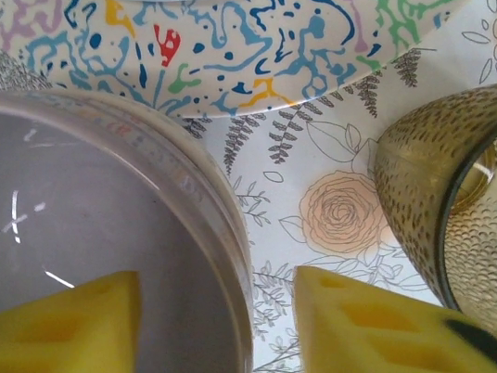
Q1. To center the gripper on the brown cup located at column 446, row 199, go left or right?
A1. right

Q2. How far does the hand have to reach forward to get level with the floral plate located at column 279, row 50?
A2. 7.1 centimetres

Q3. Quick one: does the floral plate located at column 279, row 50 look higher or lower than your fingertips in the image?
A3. higher

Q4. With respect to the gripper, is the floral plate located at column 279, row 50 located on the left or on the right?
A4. right

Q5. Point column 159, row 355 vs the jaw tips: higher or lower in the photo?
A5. lower

